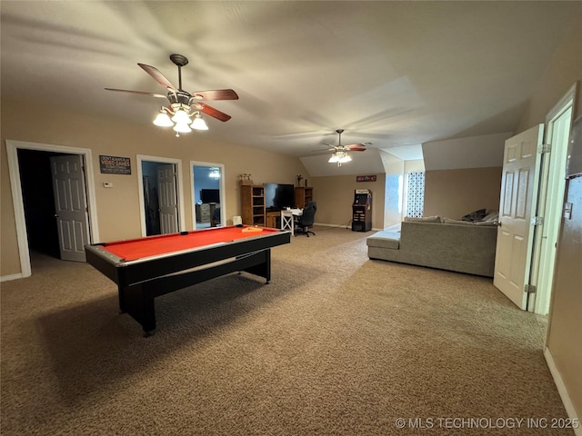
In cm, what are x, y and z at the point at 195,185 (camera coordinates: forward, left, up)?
(797, 323, 110)

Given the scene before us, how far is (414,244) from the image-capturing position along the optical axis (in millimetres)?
3891

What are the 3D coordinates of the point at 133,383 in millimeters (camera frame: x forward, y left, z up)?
(1570, 1057, -1111)

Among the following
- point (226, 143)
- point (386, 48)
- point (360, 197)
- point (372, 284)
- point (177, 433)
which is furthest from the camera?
point (360, 197)

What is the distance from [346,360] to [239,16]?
270 centimetres

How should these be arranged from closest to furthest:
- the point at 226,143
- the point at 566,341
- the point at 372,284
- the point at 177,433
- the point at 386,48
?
the point at 177,433
the point at 566,341
the point at 386,48
the point at 372,284
the point at 226,143

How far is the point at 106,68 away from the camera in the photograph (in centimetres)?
246

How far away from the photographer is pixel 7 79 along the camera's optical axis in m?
2.68

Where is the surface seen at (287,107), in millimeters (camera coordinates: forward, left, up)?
(3521, 48, 1659)

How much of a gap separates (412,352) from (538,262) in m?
1.73

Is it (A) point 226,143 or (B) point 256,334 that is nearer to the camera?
(B) point 256,334

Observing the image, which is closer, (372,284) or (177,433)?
(177,433)

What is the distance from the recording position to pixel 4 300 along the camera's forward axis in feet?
8.96

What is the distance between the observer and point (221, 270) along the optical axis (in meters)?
2.61

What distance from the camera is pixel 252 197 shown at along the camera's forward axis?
6.42 metres

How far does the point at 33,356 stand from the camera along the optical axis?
1.82 m

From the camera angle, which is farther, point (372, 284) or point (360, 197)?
point (360, 197)

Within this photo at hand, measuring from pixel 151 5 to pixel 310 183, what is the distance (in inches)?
296

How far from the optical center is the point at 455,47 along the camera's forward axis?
2.09 meters

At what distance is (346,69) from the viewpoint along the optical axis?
245cm

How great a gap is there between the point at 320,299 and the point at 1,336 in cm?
297

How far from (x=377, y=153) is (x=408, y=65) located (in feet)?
14.7

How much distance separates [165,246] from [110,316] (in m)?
0.88
